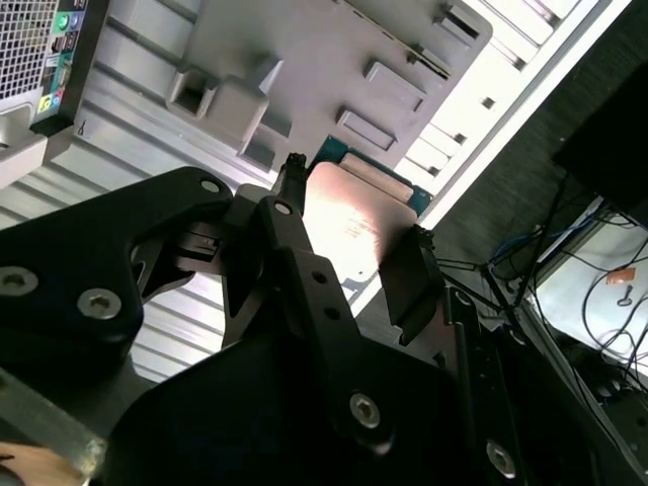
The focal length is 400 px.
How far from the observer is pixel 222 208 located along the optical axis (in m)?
0.10

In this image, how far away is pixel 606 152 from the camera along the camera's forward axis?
1.10 meters

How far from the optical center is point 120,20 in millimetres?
337

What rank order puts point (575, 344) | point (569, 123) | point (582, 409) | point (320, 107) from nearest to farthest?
point (582, 409) → point (320, 107) → point (569, 123) → point (575, 344)

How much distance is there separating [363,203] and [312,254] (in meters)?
0.06

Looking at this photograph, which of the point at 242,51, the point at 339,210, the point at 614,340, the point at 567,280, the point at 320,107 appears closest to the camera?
the point at 339,210

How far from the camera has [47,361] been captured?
0.06 m

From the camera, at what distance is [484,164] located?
0.40 metres

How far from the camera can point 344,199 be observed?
0.14 meters

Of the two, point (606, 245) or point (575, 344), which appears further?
point (575, 344)

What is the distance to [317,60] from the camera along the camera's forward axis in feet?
1.14

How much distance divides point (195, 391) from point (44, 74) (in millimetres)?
352

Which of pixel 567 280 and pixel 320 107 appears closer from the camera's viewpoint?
pixel 320 107

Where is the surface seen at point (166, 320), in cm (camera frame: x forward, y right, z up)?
(51.5, -20.0, -10.2)

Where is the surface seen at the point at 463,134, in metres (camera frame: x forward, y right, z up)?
(0.386, 0.136, 0.103)

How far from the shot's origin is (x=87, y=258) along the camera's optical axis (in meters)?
0.07

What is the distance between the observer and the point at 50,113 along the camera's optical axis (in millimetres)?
347

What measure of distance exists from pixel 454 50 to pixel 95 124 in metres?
0.34

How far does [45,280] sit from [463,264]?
4.726 ft

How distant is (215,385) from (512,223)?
1511mm

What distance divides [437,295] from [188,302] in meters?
0.43

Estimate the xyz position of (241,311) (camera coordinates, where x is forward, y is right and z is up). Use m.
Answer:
(0.099, -0.020, -0.017)

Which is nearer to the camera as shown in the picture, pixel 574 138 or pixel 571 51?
pixel 571 51
